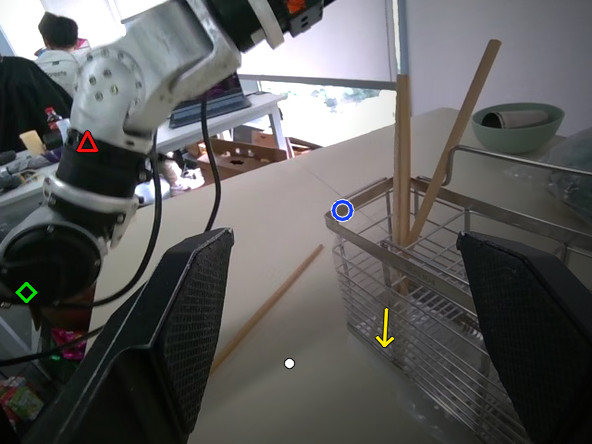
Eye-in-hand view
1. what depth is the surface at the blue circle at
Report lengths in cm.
28.8 centimeters
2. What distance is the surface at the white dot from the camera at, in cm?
34.6 centimeters
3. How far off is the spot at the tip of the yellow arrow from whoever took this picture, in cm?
33.2 centimeters
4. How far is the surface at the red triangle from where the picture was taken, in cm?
25.0 centimeters
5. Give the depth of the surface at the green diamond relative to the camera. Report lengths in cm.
25.0 centimeters
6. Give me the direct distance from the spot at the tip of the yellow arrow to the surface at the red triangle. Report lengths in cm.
29.3 centimeters
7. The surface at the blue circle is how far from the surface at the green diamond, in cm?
23.4 centimeters
